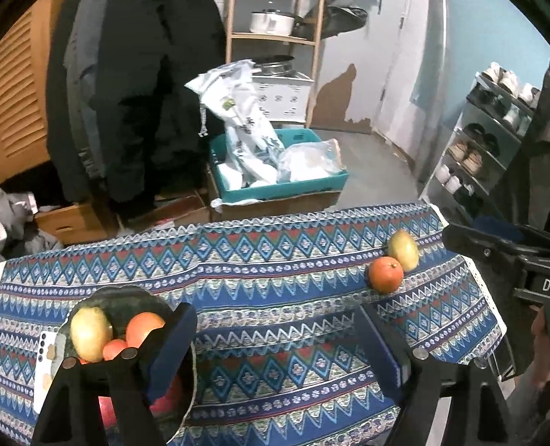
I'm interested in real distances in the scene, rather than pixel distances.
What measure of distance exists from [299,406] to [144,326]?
21.9 cm

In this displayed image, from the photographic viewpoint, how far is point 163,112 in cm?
52.0

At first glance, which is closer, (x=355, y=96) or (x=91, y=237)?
(x=91, y=237)

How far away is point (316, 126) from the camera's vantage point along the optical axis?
5.585ft

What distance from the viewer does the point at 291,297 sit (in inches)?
13.67

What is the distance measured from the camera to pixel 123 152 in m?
0.449

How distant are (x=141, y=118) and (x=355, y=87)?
1.600m

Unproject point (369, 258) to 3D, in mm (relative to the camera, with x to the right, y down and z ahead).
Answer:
(183, 67, 424)

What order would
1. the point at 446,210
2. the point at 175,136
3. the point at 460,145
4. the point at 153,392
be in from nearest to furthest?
the point at 153,392
the point at 175,136
the point at 460,145
the point at 446,210

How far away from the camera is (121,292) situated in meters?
0.276

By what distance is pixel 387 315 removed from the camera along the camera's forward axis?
345mm

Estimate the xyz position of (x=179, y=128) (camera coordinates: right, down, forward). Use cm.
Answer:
(-25.1, -25.4, 54.8)

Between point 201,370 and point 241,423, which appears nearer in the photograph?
point 241,423

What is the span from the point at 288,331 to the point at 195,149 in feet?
1.663

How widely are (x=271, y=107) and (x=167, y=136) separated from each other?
355mm

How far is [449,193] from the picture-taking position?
102.8cm

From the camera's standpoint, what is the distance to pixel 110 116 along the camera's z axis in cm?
37.2

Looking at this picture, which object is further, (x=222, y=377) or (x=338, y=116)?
(x=338, y=116)

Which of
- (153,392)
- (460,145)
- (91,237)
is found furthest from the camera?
(460,145)

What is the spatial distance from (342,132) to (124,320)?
187.7 cm

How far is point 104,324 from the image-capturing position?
0.781 feet

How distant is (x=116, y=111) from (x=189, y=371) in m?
0.498

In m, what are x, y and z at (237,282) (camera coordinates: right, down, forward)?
(-0.055, 0.088, 0.339)
